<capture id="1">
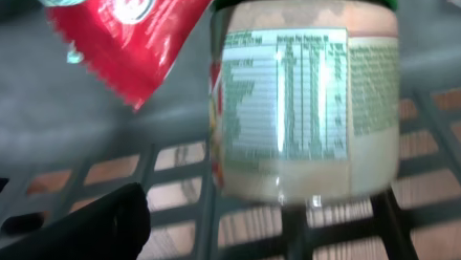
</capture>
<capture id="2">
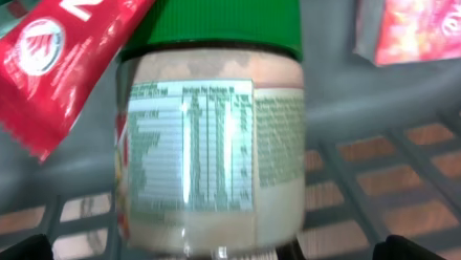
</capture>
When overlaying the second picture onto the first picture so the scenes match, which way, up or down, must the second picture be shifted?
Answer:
Up.
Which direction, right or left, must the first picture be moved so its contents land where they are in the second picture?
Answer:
Left.
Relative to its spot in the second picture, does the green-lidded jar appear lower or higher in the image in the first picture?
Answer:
Higher.
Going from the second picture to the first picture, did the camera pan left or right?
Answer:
Left.
